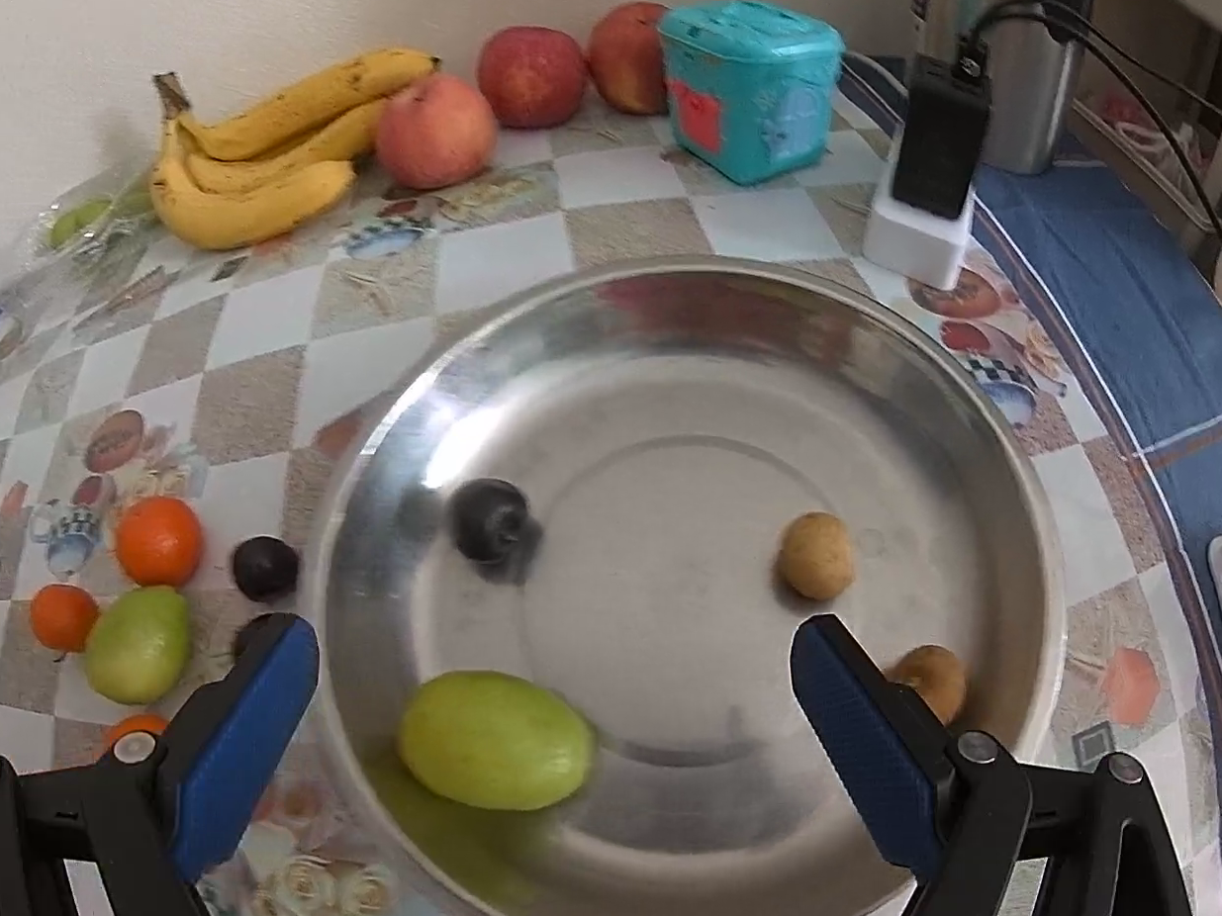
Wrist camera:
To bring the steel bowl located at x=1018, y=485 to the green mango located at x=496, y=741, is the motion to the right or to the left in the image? left
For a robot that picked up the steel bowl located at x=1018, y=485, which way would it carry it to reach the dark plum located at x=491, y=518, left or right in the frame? left
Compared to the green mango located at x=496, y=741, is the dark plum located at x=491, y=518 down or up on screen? up
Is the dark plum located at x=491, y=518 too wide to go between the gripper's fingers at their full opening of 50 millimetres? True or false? False.
